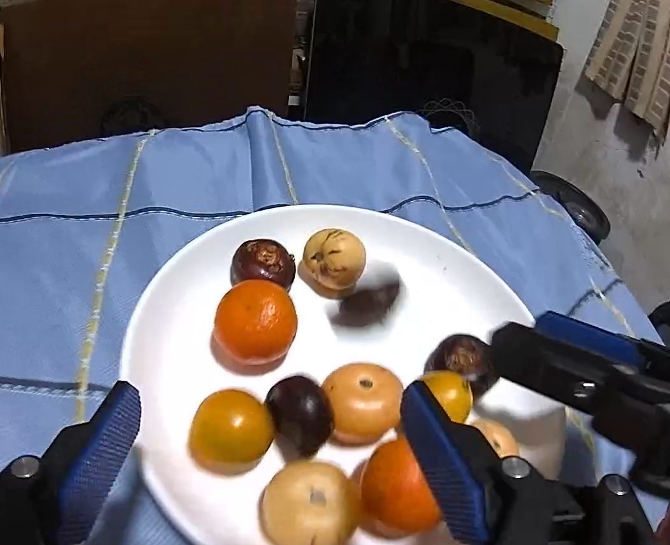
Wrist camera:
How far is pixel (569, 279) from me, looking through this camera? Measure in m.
~0.331 m
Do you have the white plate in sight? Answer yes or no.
Yes
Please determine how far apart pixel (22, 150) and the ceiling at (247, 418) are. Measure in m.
Not in this picture
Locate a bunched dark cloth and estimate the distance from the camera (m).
No bunched dark cloth visible
